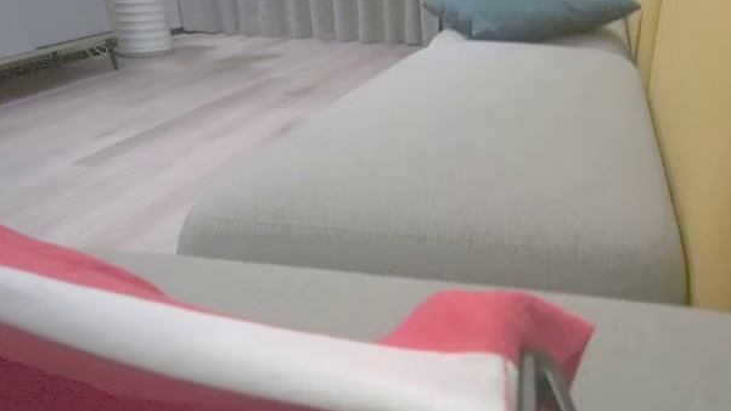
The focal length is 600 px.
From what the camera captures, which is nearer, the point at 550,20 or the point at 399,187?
the point at 399,187

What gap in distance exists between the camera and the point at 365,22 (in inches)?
155.44

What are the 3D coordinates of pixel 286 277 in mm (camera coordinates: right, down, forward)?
(-57, 54, 466)

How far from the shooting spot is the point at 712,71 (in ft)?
2.11

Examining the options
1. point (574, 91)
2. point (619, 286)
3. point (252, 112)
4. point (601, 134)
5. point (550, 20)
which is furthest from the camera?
point (252, 112)

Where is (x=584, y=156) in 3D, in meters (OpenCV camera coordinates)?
(0.274, -0.067, 0.746)

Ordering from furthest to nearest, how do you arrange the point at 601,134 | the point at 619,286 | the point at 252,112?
the point at 252,112 → the point at 601,134 → the point at 619,286

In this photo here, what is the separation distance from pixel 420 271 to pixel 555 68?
0.78 meters

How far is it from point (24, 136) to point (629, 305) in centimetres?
229.3

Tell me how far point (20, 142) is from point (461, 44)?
1501 millimetres

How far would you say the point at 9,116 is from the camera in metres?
2.56

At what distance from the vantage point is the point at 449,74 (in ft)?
3.87

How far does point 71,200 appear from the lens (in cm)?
172.5

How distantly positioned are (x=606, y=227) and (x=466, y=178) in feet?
0.55

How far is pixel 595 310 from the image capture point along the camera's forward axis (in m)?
0.39

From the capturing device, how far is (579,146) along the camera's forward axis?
780 millimetres

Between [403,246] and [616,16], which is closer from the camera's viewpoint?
[403,246]

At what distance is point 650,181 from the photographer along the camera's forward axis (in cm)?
69.8

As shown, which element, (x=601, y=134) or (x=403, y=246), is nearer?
(x=403, y=246)

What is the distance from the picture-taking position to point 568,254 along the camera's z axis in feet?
1.87

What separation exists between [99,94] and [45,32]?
34.0cm

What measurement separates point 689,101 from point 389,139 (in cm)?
38.8

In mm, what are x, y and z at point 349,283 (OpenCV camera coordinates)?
(-12, 57, 450)
